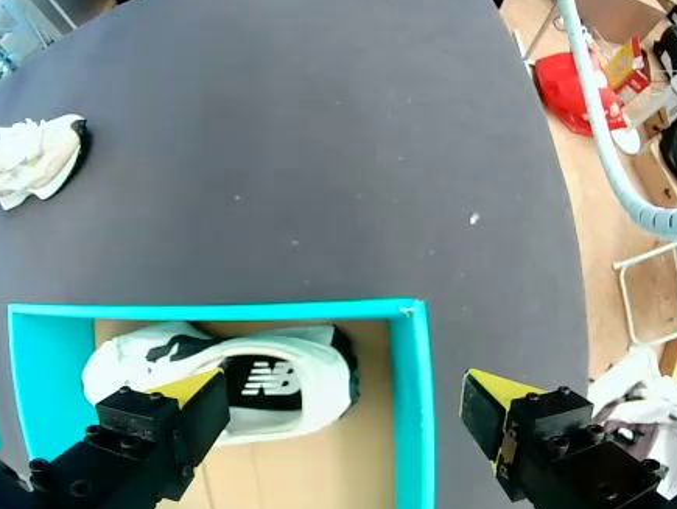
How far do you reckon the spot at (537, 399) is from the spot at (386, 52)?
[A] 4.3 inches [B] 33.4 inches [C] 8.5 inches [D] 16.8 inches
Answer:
D
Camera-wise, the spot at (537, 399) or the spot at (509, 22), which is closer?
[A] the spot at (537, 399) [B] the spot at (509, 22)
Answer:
A
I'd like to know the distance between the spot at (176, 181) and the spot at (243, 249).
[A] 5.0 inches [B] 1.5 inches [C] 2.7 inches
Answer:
A
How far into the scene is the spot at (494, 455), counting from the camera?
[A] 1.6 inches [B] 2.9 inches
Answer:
B
